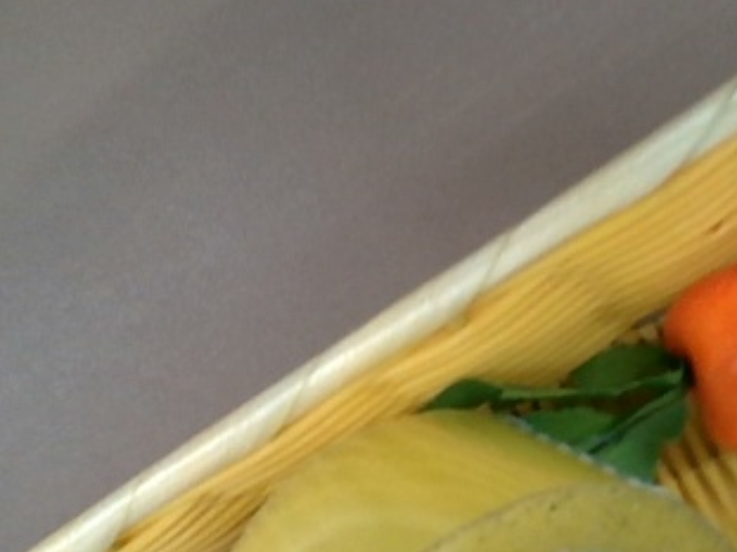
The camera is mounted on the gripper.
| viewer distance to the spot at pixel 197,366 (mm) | 249 |
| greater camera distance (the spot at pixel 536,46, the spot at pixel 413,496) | spot at pixel 536,46 |
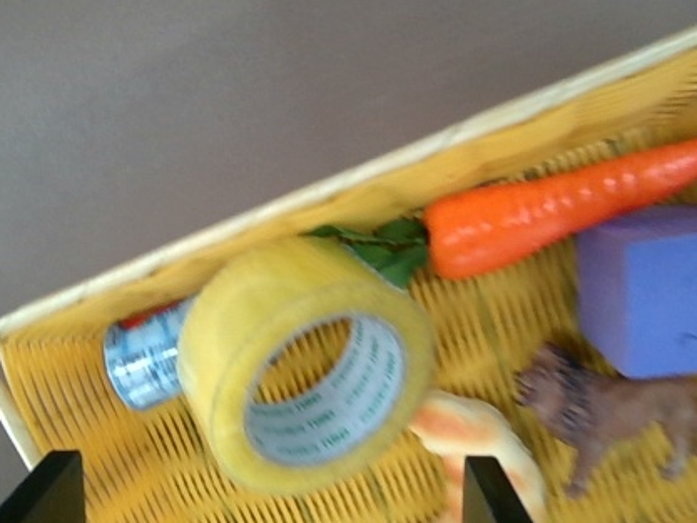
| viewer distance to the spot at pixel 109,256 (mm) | 354 |
